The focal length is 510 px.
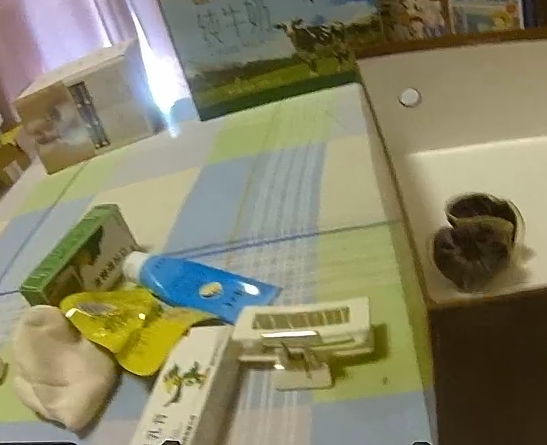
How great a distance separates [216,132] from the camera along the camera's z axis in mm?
660

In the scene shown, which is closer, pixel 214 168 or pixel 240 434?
pixel 240 434

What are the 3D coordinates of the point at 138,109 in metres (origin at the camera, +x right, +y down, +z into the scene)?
(-0.186, -0.163, 0.693)

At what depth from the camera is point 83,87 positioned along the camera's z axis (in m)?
0.663

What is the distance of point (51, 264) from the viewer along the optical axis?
0.390 meters

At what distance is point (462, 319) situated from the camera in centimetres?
15.7

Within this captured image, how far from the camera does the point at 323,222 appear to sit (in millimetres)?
428

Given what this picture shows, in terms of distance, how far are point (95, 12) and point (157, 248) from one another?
1345mm

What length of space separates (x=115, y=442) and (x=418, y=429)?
183 millimetres

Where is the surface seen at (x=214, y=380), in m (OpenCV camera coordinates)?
(-0.034, 0.088, 0.280)

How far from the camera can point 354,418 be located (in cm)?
26.1

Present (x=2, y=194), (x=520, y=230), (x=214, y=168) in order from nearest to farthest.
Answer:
(x=520, y=230) → (x=214, y=168) → (x=2, y=194)

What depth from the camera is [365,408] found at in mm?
263

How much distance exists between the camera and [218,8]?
2.037 feet

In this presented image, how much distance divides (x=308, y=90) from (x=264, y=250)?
0.344 meters

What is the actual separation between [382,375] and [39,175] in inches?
25.34

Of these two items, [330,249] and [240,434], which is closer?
[240,434]

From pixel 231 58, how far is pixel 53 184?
298 mm

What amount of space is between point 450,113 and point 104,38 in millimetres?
1407

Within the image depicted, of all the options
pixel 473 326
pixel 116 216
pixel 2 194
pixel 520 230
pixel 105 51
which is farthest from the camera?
pixel 2 194

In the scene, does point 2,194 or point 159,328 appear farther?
point 2,194

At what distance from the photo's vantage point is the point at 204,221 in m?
0.481

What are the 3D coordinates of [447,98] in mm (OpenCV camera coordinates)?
(155, -118, 447)
